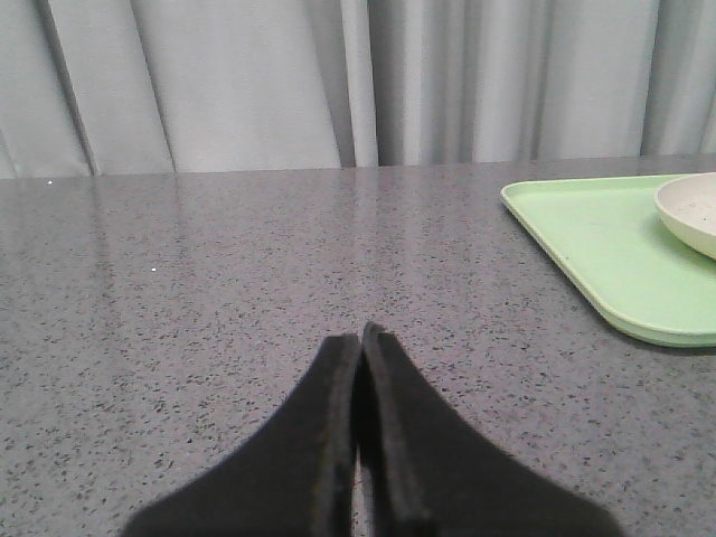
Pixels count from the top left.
Q: Where along the depth axis is the surface at x=680, y=262, counting from the camera? Give it in centimeters.
A: 36.5 centimeters
Q: Compare the depth of the surface at x=307, y=396 and the surface at x=225, y=319; which is closer to the camera?
A: the surface at x=307, y=396
Q: What's the as-the-crow-flies distance from the surface at x=307, y=396 to the surface at x=130, y=184? Give it in centimeters.
A: 58.2 centimeters
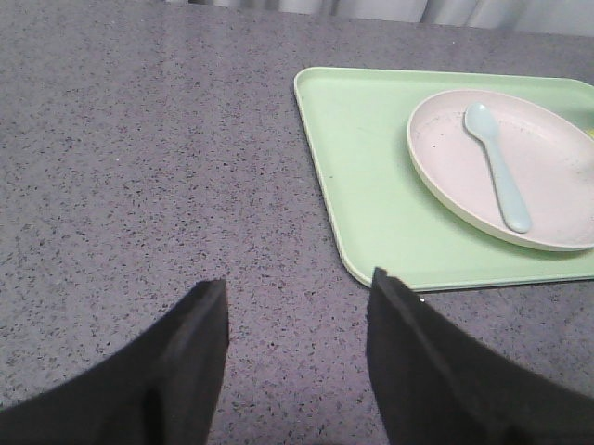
Q: Where along the depth axis is the surface at x=571, y=133, counting from the camera? Give it in centimeters.
A: 44.6 centimeters
Q: Compare the depth of the surface at x=296, y=241 and the surface at x=480, y=352; which is closer to the camera?
A: the surface at x=480, y=352
Q: What's the as-the-crow-flies distance from the surface at x=179, y=227 to the surface at x=238, y=89? Give it in centimeters.
A: 18.0 centimeters
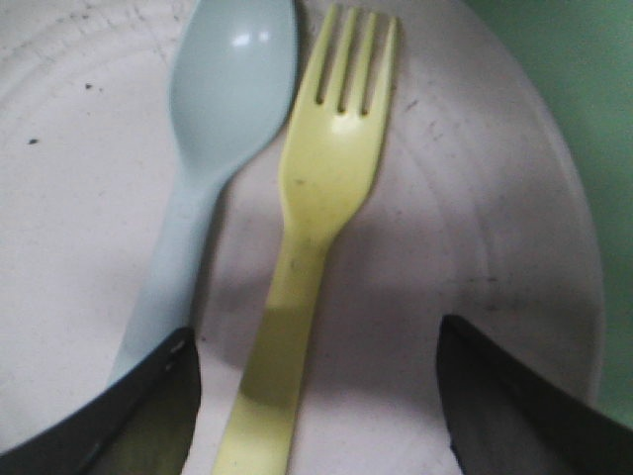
Q: Where along the depth axis is the surface at x=533, y=391, counting from the camera? Give it in centimeters.
A: 8.0 centimeters
Q: Compare the depth of the surface at x=573, y=437 and the surface at x=619, y=258; which is closer to the camera?
A: the surface at x=573, y=437
Q: What's the as-the-crow-flies distance from the surface at x=533, y=391 to the surface at x=219, y=404? Give it in centimeters.
A: 8.9 centimeters
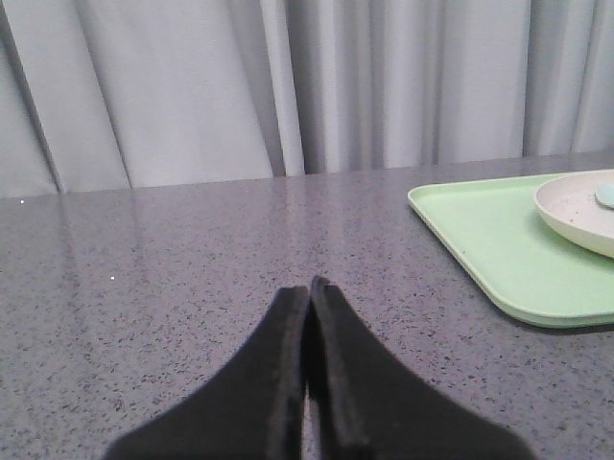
Q: Where along the depth axis is the surface at x=342, y=429, counting from the camera? Give it in centimeters.
A: 6.3 centimeters
Q: Compare the depth of the surface at x=260, y=443 and the surface at x=376, y=346; which is closer to the camera?
A: the surface at x=260, y=443
Q: What's the as-the-crow-flies distance from the surface at x=376, y=346 to the surface at x=454, y=106? Give it in centimeters.
A: 61.8 centimeters
